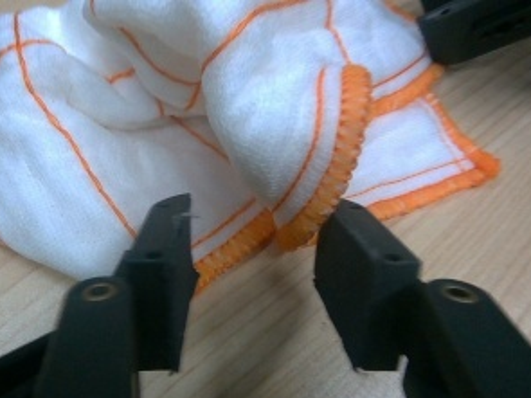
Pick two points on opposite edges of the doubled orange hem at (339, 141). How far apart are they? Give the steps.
True span: about 4.6 cm
Edge pixels: (296, 248), (367, 73)
Span in the image = sqrt((367 - 296)^2 + (248 - 73)^2) = 189 px
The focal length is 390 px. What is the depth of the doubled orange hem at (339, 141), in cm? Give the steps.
Distance = focal length * true span / span in the image = 390 * 4.6 / 189 = 9.5 cm
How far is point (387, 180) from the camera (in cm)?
13.5
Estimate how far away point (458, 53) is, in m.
0.16
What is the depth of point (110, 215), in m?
0.11
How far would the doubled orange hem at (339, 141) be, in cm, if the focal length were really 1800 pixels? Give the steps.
Distance = focal length * true span / span in the image = 1800 * 4.6 / 189 = 43.8 cm
